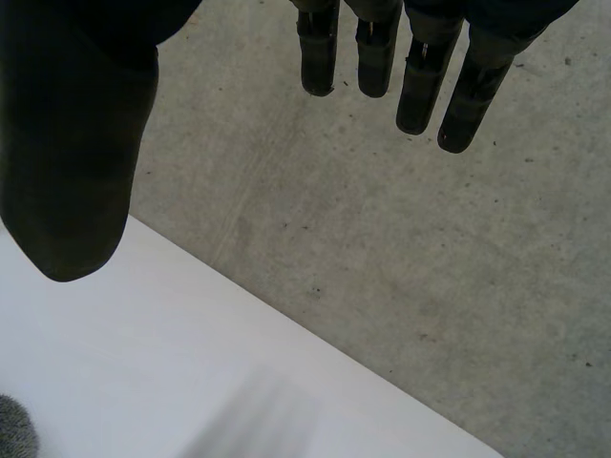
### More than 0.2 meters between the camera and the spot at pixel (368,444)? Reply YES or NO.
YES

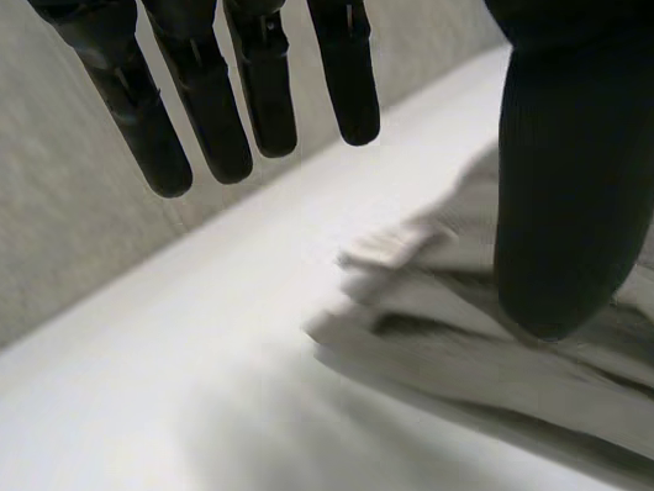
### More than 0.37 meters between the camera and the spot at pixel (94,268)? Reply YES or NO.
YES

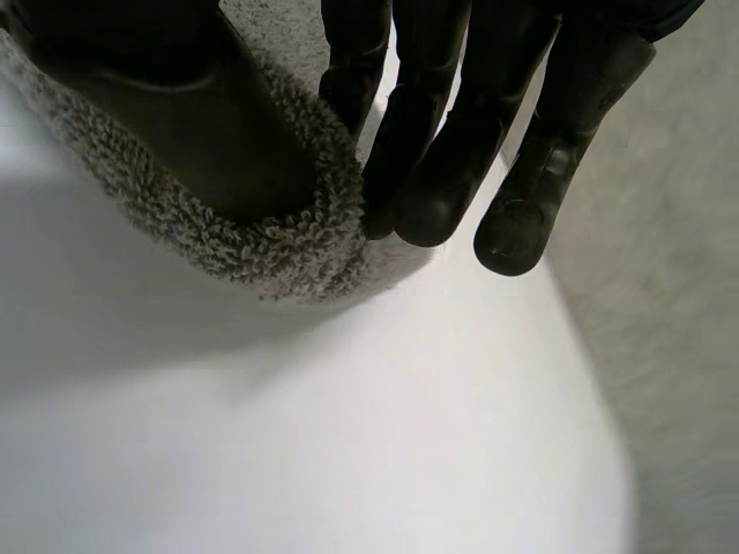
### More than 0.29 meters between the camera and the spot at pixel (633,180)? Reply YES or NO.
YES

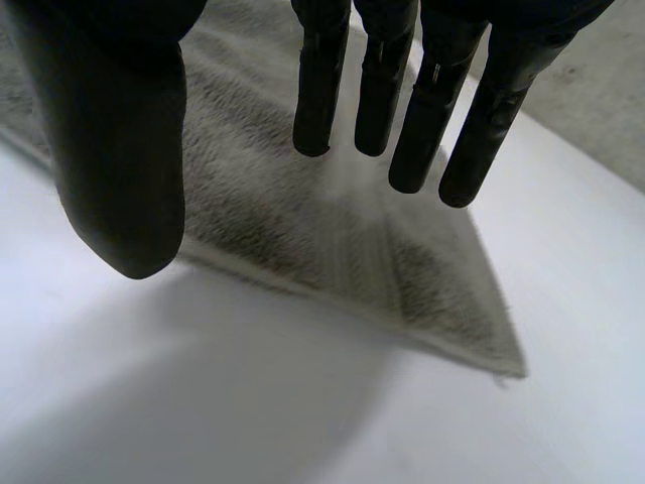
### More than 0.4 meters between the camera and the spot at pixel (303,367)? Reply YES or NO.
NO

